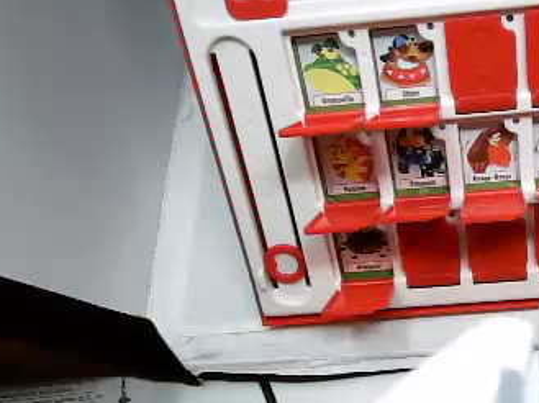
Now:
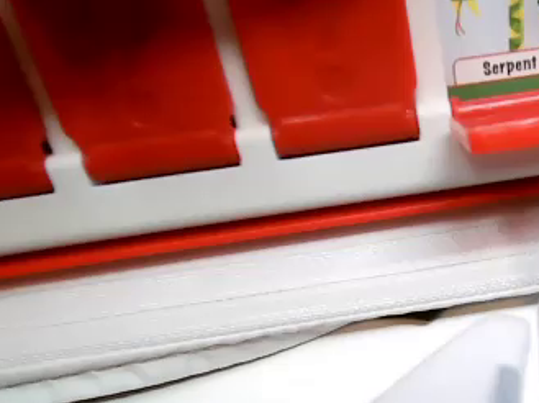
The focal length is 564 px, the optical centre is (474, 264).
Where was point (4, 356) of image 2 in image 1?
[422, 343]
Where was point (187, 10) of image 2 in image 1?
[521, 228]
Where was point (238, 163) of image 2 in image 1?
[526, 279]
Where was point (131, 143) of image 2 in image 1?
[490, 269]
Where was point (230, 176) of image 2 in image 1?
[522, 284]
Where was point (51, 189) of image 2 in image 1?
[459, 283]
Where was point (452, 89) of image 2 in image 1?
out of view
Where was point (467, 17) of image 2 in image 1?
out of view
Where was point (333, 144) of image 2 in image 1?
out of view
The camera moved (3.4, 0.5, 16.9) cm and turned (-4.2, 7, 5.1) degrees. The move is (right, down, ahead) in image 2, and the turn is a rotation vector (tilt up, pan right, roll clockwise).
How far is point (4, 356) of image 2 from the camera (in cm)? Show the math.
Same point in image 1: (422, 343)
Lens distortion: small
With the camera's turn undone = (422, 343) rotated by (4.2, -7, -5.1) degrees = (358, 310)
Parallax in x = 358 - 4 = 354 px
Pixels from centre = 358 - 474 = -116 px
Depth = (focal length * move right - pixels from centre * move ahead) / parallax = (564 * 3.4 - (-116) * 16.9) / 354 = (1917.6 - (-1960.4)) / 354 = 3878 / 354 = 11.0 cm
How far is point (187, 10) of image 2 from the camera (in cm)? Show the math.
Same point in image 1: (521, 228)
Lens distortion: small
With the camera's turn undone = (521, 228) rotated by (4.2, -7, -5.1) degrees = (447, 185)
Parallax in x = 447 - 187 = 260 px
Pixels from centre = 447 - 474 = -27 px
Depth = (focal length * move right - pixels from centre * move ahead) / parallax = (564 * 3.4 - (-27) * 16.9) / 260 = (1917.6 - (-456.3)) / 260 = 2373.9 / 260 = 9.1 cm
